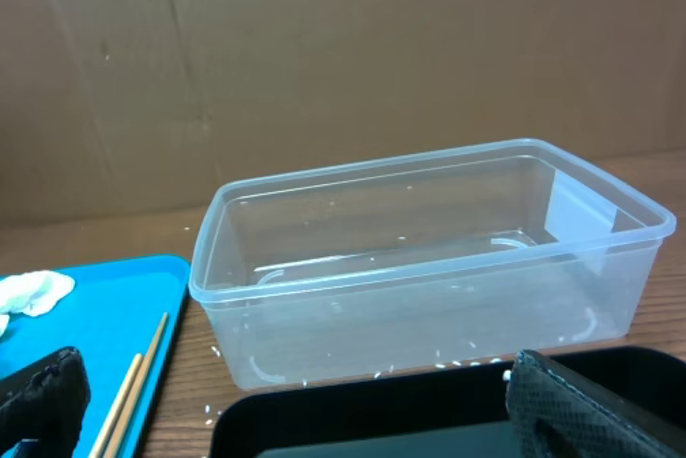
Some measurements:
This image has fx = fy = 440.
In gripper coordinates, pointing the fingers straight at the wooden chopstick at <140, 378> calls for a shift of 12.2 cm left and 19.1 cm down.
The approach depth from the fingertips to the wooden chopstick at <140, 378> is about 18.6 cm.
